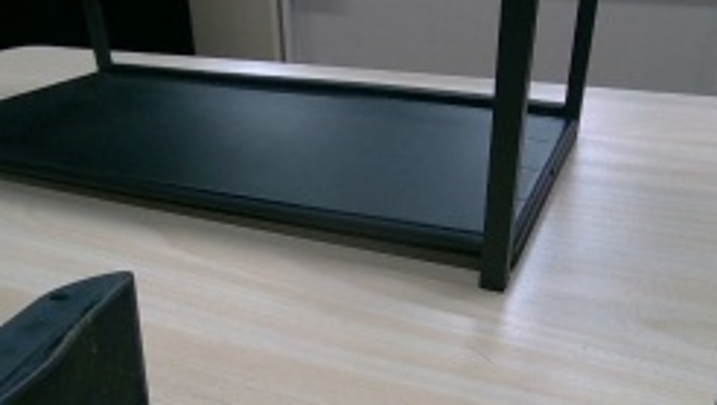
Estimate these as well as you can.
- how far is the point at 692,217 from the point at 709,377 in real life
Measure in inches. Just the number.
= 6.2
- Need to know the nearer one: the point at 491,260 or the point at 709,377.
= point at 709,377
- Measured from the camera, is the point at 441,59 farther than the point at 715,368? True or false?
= true
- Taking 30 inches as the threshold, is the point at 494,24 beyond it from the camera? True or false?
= true
